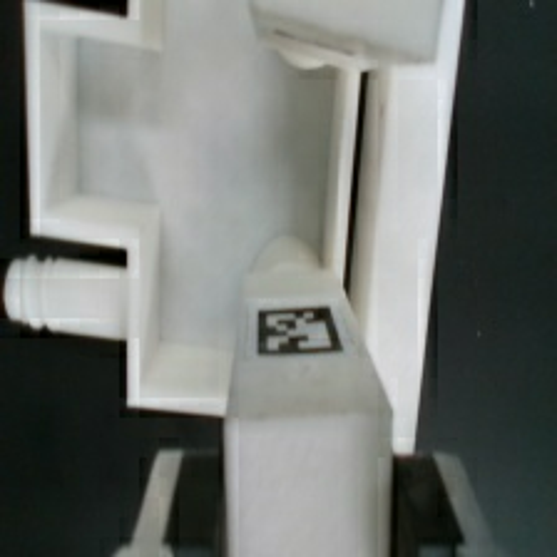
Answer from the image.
Estimate how far from the lens the panel seen at (x=150, y=200) is. Answer in millimetres. Its depth is about 152 millimeters.
How far does the panel seen at (x=150, y=200) sit from the spot at (x=113, y=230) in millimetres? Looks like 26 millimeters.
What's the range from the camera to the spot at (x=384, y=200) in millimetres? About 128 millimeters.
Give the 3D distance separating the spot at (x=401, y=220) and the spot at (x=346, y=80). Answer in millimetres. About 31 millimeters.
How far away does the spot at (x=401, y=220) sit from the point where this was shot in millimetres? Around 129 millimeters.
Which is farther from the spot the photo was taken from, the spot at (x=73, y=473) or the spot at (x=200, y=68)? The spot at (x=73, y=473) is further away.
Camera distance of the spot at (x=411, y=379) in millimetres? I'd estimate 136 millimeters.
